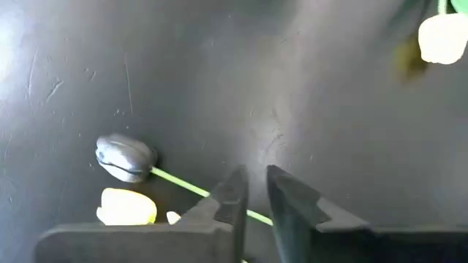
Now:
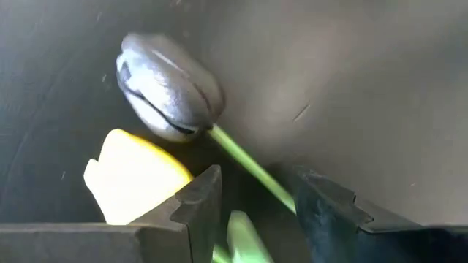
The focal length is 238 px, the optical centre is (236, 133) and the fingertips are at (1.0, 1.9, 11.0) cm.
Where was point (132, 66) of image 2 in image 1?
[103, 151]
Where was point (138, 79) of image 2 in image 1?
[108, 156]
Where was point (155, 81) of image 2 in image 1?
[116, 154]
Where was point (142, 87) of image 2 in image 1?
[110, 159]
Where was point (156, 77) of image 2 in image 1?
[116, 152]
